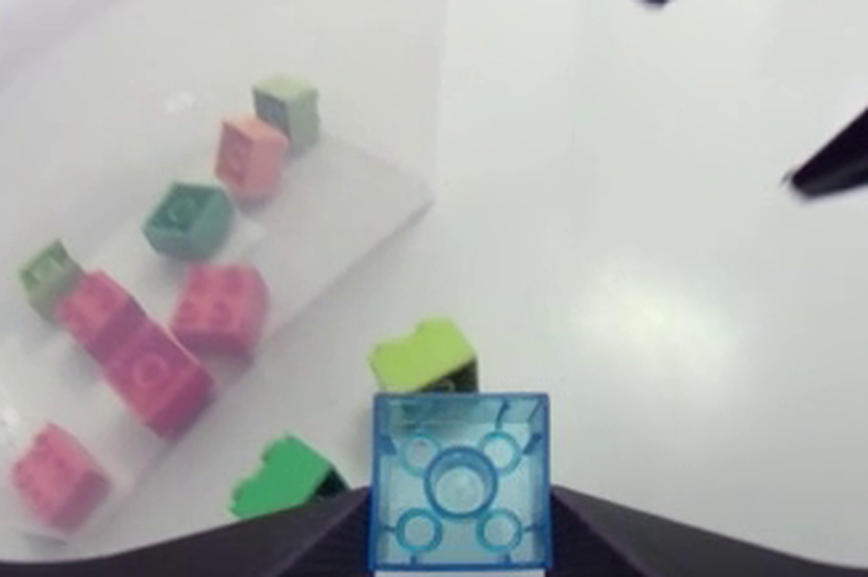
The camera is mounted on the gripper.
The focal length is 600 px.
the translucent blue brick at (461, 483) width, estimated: 3.2 centimetres.
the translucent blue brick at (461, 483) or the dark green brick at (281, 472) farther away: The dark green brick.
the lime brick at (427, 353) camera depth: 19.6 centimetres.
